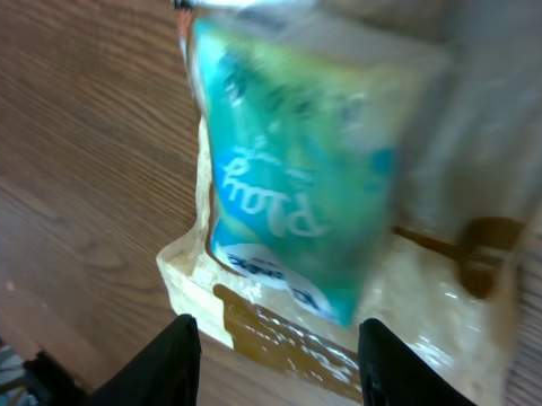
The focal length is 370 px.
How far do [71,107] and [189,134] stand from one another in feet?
0.304

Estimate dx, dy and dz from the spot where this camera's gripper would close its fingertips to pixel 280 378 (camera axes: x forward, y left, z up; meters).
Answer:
(0.101, -0.001, -0.060)

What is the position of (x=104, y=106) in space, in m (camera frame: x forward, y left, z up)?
(0.202, 0.090, 0.052)

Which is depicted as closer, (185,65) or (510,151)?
(510,151)

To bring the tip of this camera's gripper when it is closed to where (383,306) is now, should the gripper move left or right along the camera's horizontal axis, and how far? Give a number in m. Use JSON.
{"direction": "right", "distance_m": 0.030}

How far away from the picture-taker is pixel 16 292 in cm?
37.4

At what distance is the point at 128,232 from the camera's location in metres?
0.230

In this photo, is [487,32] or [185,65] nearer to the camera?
[487,32]

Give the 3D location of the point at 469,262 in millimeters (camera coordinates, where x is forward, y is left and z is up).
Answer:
(102, -57, -17)

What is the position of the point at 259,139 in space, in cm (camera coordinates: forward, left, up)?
(7.4, 0.2, 1.3)

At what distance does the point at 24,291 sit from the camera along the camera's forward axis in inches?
14.21

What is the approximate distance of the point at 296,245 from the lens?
0.087 m

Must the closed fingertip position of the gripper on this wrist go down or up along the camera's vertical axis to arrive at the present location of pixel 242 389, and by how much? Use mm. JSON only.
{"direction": "down", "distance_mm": 77}

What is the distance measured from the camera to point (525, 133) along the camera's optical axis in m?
0.101

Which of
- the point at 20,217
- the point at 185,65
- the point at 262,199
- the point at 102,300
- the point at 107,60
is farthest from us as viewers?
the point at 20,217

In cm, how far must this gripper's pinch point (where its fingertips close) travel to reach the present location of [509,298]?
7.5

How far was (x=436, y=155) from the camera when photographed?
0.101 meters

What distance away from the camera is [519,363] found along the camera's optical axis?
0.124 metres

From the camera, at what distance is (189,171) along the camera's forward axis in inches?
7.20

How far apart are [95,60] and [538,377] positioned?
239mm

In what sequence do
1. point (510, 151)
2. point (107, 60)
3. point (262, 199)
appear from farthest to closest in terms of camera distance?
1. point (107, 60)
2. point (510, 151)
3. point (262, 199)

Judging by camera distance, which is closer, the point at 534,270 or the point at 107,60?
the point at 534,270

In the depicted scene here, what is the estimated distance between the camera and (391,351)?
0.073m

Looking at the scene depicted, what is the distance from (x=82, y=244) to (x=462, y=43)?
10.26 inches

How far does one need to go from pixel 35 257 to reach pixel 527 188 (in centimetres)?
35.4

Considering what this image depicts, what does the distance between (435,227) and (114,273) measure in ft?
0.718

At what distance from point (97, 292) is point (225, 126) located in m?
0.250
